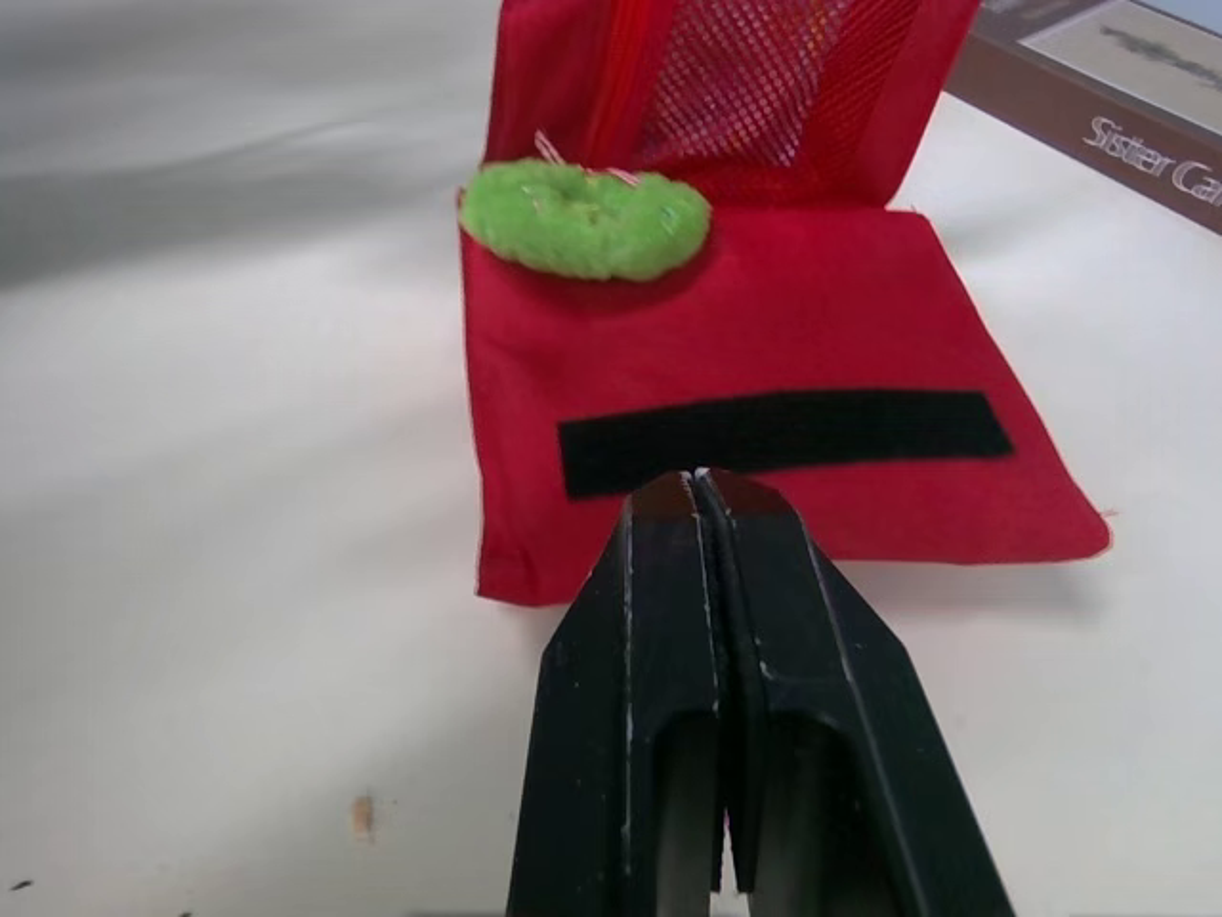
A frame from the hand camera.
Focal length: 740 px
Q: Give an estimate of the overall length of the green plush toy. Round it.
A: Roughly 3 in at its longest.
